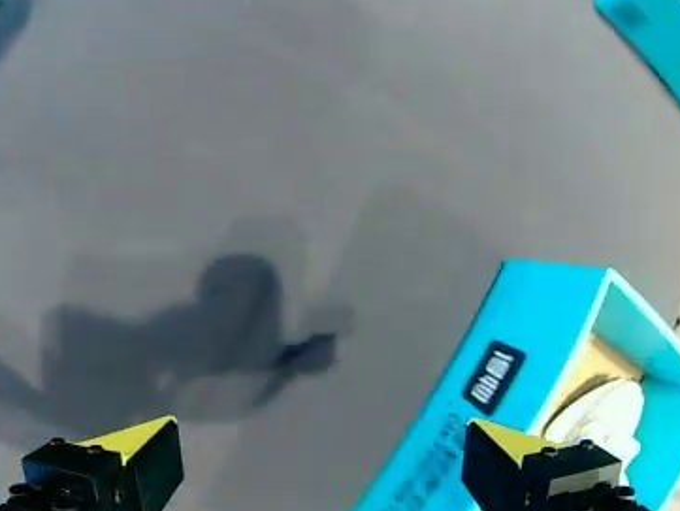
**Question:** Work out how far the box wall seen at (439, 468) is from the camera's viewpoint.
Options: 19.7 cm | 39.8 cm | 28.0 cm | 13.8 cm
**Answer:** 28.0 cm

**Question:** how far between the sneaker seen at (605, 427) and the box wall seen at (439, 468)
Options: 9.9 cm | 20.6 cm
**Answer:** 20.6 cm

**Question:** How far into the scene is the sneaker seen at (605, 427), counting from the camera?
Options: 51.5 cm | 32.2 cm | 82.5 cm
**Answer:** 32.2 cm

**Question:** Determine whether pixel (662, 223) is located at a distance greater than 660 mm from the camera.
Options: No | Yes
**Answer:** No

